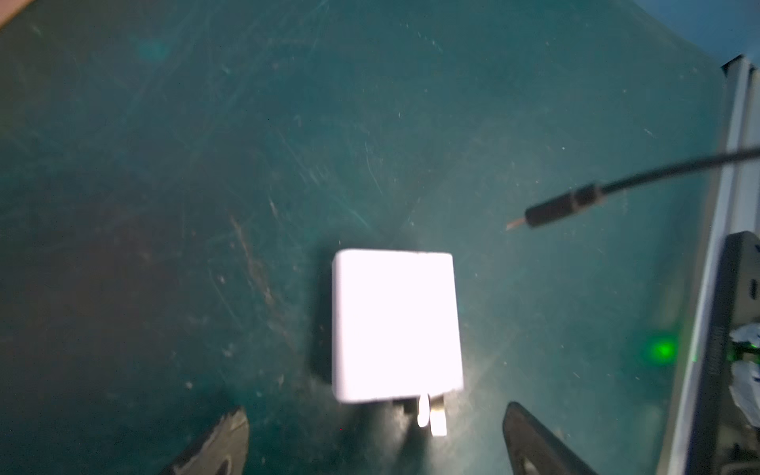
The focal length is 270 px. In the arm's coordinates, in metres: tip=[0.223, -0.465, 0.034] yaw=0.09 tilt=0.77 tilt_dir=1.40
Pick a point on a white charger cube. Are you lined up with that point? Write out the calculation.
White charger cube: at (395, 324)
Where the gripper would land if lowered straight down: (375, 407)
Gap right in the image ≈ 0.005 m
Gap up in the image ≈ 0.027 m
Image right, in the arm's axes = (cos(yaw), sin(yaw)) = (cos(0.09), sin(0.09)) = (0.996, 0.090)
Image up, in the arm's axes = (-sin(yaw), cos(yaw)) = (-0.090, 0.996)
Move = gap right × image right + gap up × image up = 0.005 × (0.996, 0.090) + 0.027 × (-0.090, 0.996) = (0.003, 0.027) m
New position = tip + move = (0.223, -0.465) + (0.003, 0.027) = (0.226, -0.438) m
Length of the move = √(0.003² + 0.027²) = 0.027 m
Lined up (within 0.02 m)? 0.027 ≥ 0.02, so no
